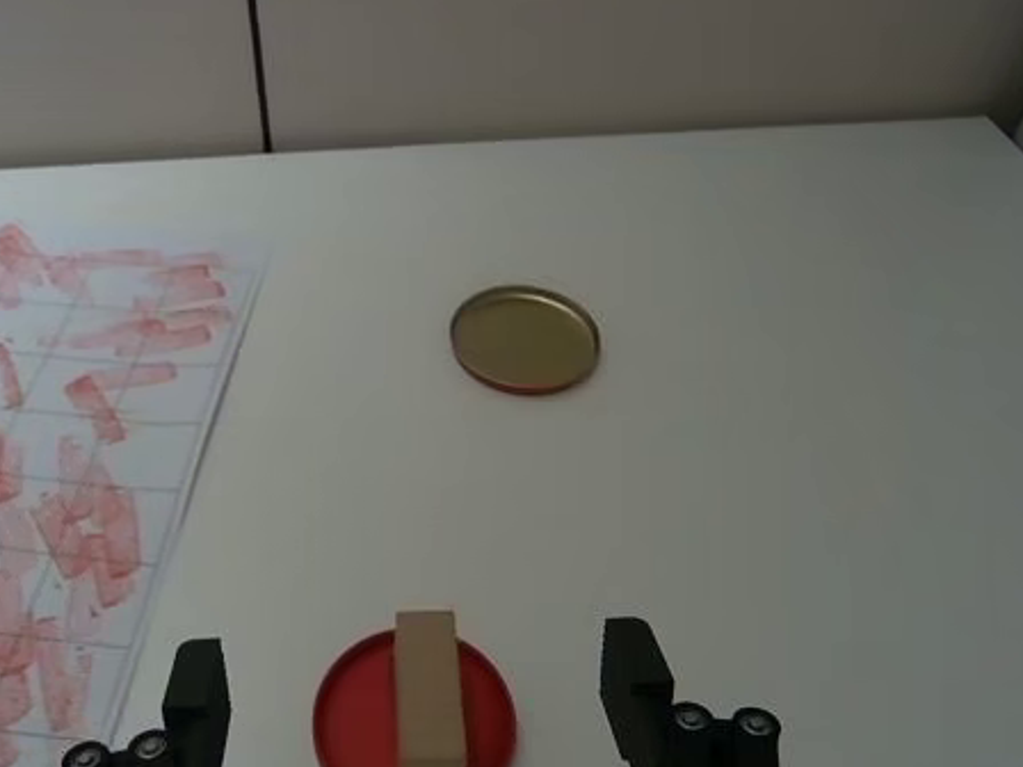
Q1. Quick check: the metallic gold disc @ (521,338) wider than 1.3 inches? (yes/no)
A1. Yes.

Q2. Tell me the distance between the camera and the red disc @ (355,720). Measure in inches. Number only.
A2. 10.9

Q3. how far away is the metallic gold disc @ (521,338) from the camera in this shot
Measure in inches. Number only.
A3. 15.3

